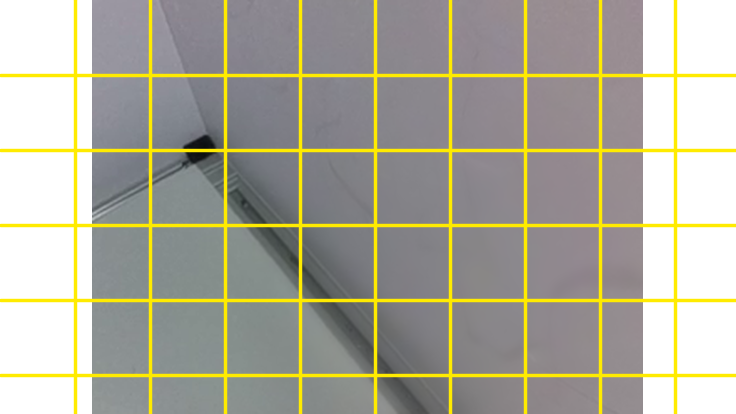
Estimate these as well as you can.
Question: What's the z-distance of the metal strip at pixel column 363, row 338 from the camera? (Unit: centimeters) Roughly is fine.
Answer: approximately 38 cm

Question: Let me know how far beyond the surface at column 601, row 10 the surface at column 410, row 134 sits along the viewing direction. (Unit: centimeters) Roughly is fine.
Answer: approximately 11 cm

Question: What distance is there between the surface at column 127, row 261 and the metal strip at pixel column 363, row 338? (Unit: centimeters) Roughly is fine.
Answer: approximately 22 cm

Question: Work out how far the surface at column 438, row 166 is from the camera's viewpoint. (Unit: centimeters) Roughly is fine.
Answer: approximately 25 cm

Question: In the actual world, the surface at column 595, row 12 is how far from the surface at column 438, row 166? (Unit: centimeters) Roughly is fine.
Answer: approximately 11 cm

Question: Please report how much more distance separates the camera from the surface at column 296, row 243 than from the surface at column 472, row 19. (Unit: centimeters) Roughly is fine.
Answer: approximately 26 cm

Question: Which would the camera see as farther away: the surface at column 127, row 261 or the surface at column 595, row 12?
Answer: the surface at column 127, row 261

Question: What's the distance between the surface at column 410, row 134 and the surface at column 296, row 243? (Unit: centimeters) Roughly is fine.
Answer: approximately 22 cm

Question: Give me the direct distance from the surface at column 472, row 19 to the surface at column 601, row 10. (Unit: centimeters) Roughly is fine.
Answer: approximately 5 cm

